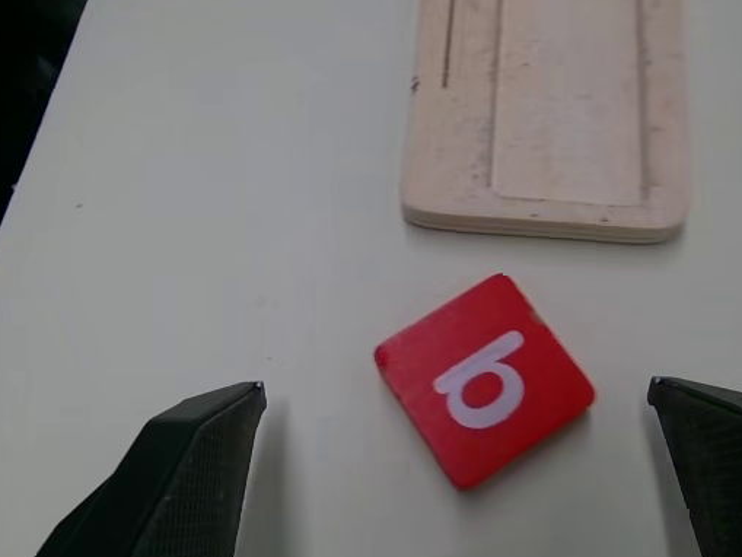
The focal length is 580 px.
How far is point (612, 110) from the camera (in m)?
0.127
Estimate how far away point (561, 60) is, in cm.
13.1
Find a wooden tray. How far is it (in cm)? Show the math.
Location: (550, 123)
Opposite edges: (411, 118), (685, 118)
Size in the image = 685 - 411 = 274 px
Actual size ≈ 6.0 cm
Depth = focal length * actual size / size in the image = 580 * 6.0 / 274 = 12.7 cm
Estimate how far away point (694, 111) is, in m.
0.129
